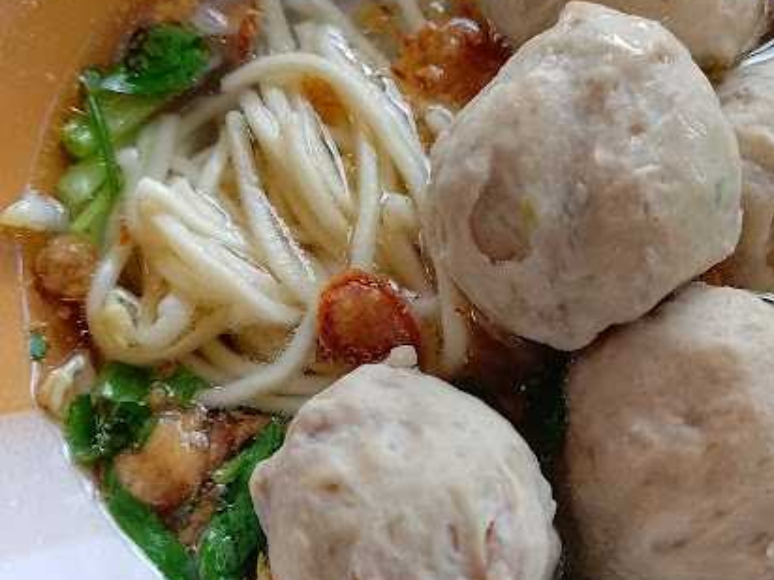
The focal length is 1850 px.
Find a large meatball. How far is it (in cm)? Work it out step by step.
Location: (585, 181)
Endpoints: (491, 320), (679, 45)
Size in pixels = sqrt((679 - 491)**2 + (320 - 45)**2) = 333 px
Real size ~ 4.3 cm
Distance = focal length * real size / size in pixels = 1850 * 4.3 / 333 = 23.9 cm
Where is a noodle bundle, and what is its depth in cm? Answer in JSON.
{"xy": [271, 213], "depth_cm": 29.4}
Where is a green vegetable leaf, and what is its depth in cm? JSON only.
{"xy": [235, 522], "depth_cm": 26.5}
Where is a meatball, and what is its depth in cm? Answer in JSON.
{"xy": [406, 534], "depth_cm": 22.6}
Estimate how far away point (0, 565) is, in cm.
24.2
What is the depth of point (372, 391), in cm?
23.7
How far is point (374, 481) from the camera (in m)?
0.227
